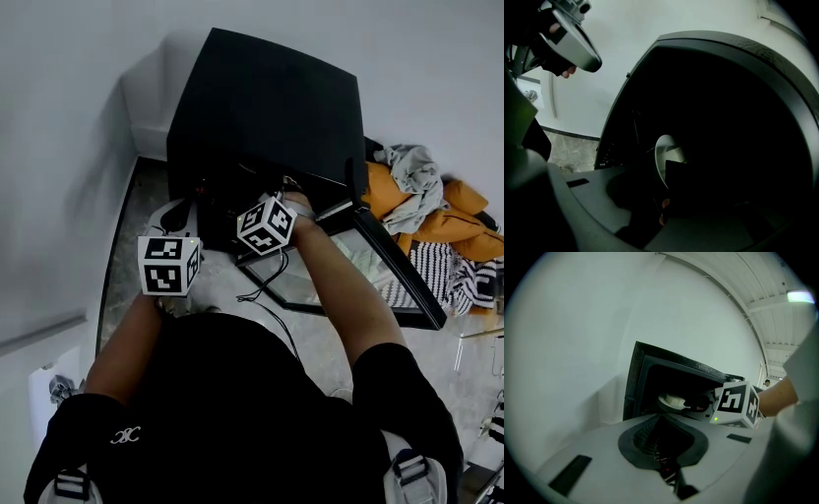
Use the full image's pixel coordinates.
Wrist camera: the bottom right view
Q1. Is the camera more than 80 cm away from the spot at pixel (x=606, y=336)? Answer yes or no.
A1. no

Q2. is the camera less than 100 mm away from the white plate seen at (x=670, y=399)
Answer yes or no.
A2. no

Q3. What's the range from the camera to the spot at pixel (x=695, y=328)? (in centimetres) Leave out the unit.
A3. 66.3

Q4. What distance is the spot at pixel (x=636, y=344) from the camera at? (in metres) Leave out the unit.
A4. 0.125

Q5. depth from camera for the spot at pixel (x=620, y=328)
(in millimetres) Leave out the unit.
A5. 500

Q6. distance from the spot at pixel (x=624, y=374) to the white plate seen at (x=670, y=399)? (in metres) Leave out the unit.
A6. 0.463

